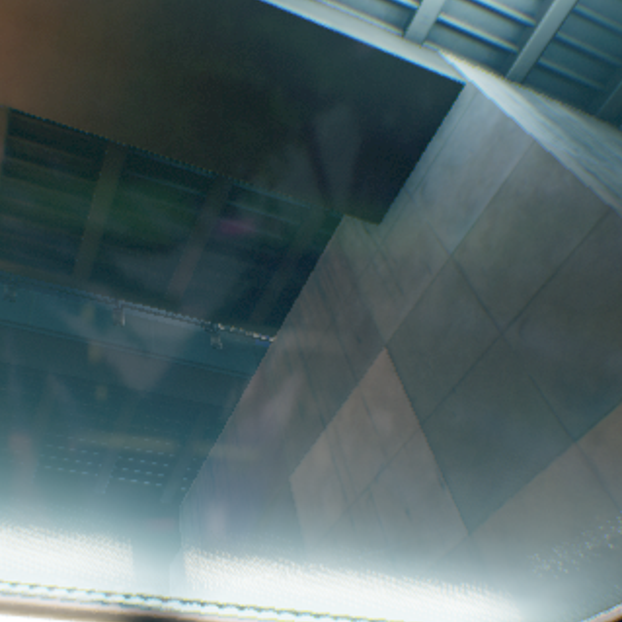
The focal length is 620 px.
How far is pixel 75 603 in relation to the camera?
2474mm

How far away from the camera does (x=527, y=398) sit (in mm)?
6528

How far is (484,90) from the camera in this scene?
8.86 m

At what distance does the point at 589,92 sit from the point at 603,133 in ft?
4.84

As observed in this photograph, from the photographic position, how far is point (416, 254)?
8.90 metres

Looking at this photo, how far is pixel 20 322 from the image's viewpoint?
12714 mm

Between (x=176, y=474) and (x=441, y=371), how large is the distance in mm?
8936

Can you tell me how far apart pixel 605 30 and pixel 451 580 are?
8451mm

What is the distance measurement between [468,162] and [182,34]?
3787 millimetres

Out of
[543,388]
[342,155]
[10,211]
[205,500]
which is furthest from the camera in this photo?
[205,500]

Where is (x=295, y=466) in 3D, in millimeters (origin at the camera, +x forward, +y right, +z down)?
(10256, -290, 2631)

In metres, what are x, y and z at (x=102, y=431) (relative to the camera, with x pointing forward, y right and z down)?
(13.60, -4.83, 2.81)

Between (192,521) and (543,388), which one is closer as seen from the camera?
(543,388)

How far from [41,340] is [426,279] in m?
8.32

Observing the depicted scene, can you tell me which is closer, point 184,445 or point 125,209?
point 125,209

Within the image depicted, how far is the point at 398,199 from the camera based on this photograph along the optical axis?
9678 millimetres

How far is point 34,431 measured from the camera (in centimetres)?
1279

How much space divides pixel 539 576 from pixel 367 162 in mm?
5782

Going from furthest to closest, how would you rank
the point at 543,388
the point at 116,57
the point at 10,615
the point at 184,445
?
the point at 184,445, the point at 116,57, the point at 543,388, the point at 10,615

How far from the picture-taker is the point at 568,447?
5.96 meters

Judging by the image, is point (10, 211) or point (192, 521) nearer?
point (10, 211)

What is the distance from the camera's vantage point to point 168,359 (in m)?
14.1

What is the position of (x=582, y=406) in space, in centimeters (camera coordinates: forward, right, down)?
(598, 232, 90)
